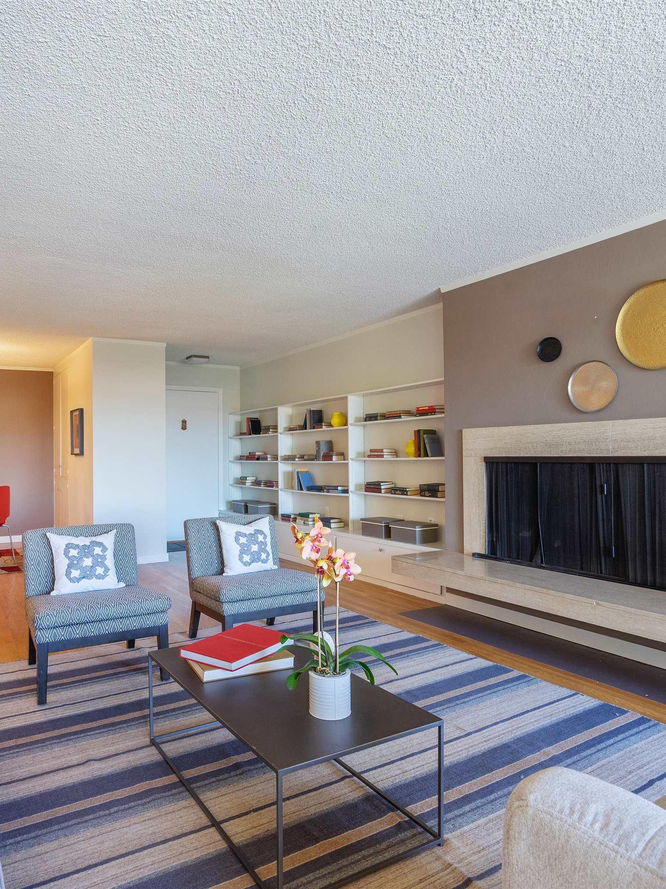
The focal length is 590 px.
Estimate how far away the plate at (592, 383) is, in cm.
349.7
